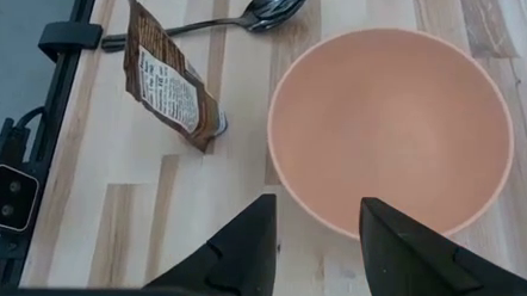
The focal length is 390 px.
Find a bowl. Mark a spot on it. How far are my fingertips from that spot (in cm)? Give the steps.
Where the fingertips would meet: pixel (322, 212), depth ≈ 10.9 cm
Bowl: pixel (391, 131), depth ≈ 30.2 cm
Forward = object depth - fingertip depth = 30.2 - 10.9 = 19.3 cm
Right of the fingertips ≈ 7.3 cm
Down from the fingertips ≈ -3.0 cm
Straight-line distance = sqrt(forward^2 + right^2 + down^2) = sqrt(19.3^2 + 7.3^2 + (-3.0)^2) = 20.9 cm
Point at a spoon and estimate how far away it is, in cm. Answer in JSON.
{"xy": [274, 6], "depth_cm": 34.6}
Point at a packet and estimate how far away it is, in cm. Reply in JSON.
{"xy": [166, 85], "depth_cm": 25.4}
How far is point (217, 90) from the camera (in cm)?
34.6
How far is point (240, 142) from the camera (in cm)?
32.5
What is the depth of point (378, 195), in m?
0.29
